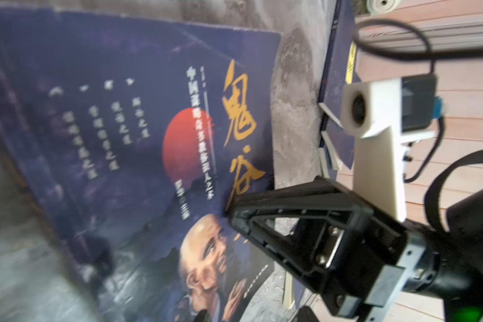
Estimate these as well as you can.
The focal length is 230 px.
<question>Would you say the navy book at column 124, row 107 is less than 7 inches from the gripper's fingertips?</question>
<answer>Yes.</answer>
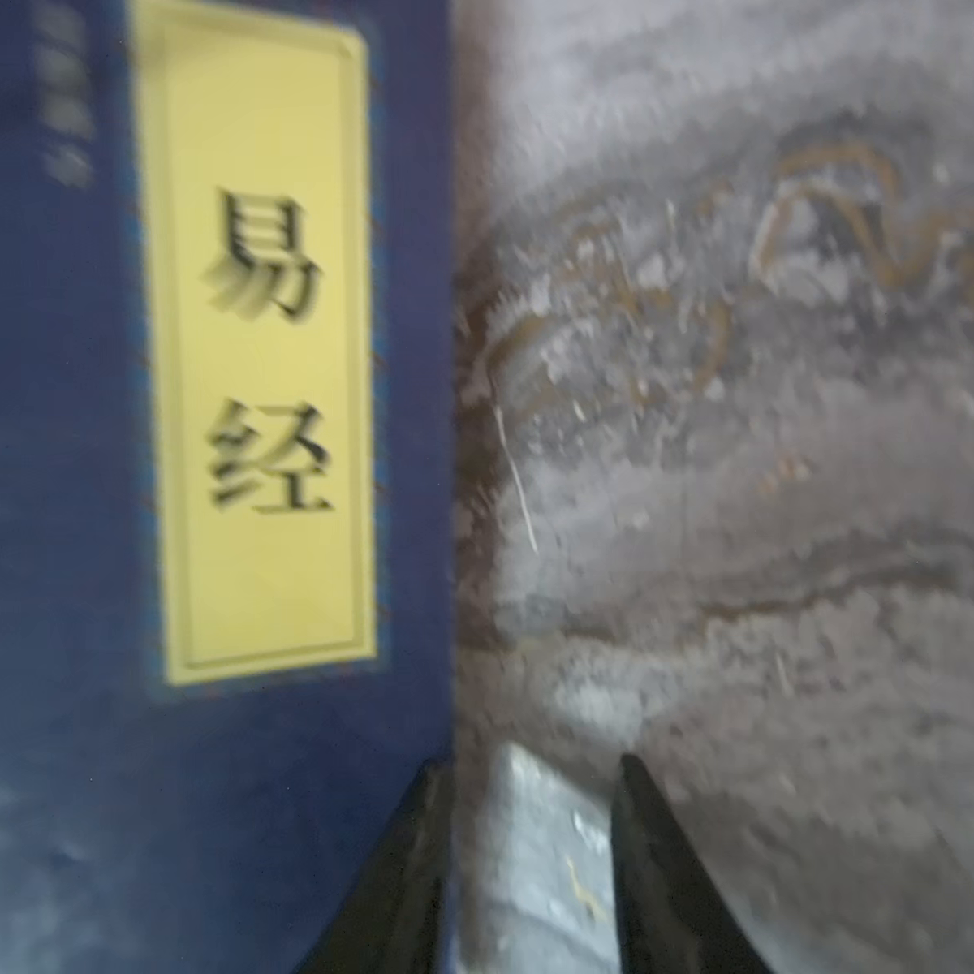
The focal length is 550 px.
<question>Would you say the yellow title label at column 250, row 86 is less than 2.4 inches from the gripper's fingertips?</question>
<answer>No.</answer>
